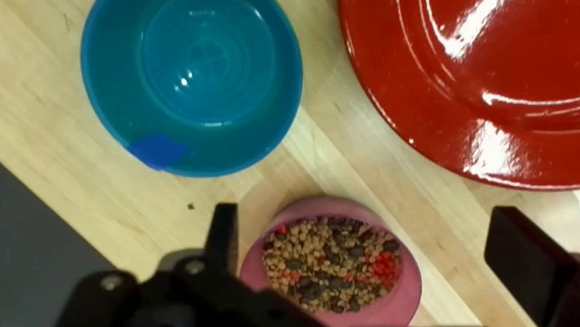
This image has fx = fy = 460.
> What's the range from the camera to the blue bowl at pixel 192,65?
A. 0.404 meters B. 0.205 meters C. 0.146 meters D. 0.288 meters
D
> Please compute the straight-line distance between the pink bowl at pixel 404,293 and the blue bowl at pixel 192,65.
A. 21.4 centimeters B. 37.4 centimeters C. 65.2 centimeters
A
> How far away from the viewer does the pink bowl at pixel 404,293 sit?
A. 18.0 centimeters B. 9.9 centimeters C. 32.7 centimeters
C
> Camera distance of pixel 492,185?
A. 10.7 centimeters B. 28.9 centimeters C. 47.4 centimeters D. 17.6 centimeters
B
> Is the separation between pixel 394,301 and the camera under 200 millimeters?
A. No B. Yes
A
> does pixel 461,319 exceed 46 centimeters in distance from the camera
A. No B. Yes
A
